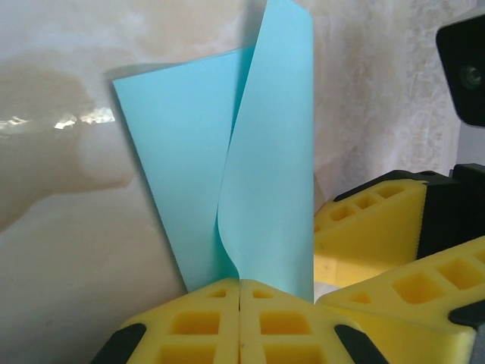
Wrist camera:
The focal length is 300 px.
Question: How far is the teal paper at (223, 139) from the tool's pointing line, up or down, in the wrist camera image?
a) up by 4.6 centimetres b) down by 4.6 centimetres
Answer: a) up by 4.6 centimetres

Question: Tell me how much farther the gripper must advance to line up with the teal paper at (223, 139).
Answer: 1.2 centimetres.

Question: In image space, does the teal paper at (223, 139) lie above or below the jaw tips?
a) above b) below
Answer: a) above

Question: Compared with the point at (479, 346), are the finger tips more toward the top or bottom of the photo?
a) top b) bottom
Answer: a) top

